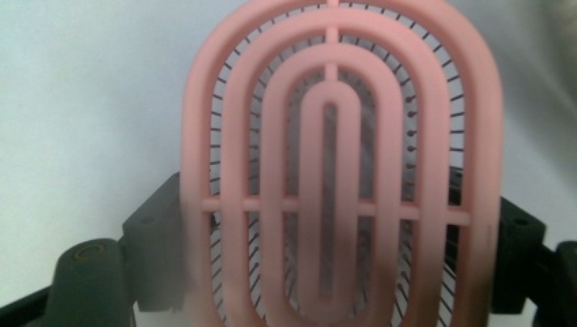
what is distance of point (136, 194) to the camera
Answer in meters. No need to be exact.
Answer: 0.11
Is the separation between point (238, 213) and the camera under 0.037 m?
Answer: no
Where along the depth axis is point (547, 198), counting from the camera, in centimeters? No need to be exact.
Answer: 10
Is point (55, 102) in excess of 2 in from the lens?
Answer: yes
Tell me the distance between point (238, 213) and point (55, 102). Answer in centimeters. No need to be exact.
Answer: 10
